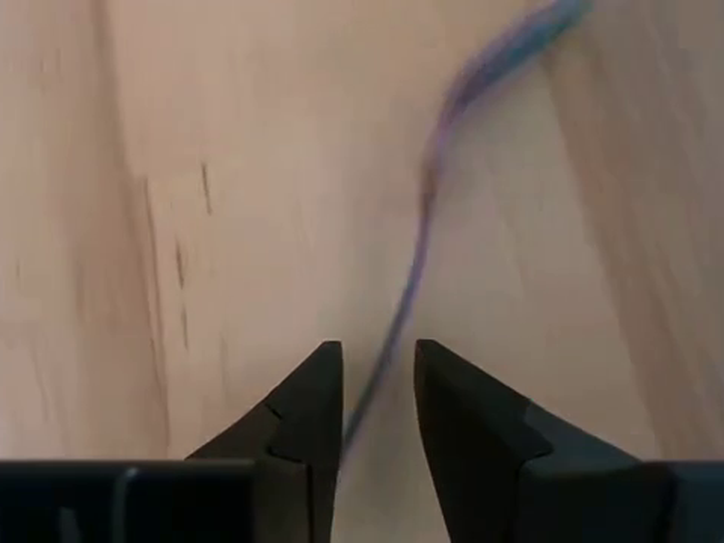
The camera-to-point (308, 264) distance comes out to 5 in.
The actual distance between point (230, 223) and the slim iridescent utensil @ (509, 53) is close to 3 in.
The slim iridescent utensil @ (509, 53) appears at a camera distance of 5 in.
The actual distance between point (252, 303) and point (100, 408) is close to 2 in.
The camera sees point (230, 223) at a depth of 5 in.
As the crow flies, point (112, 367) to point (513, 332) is 4 in.
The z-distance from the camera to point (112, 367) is 5 in.
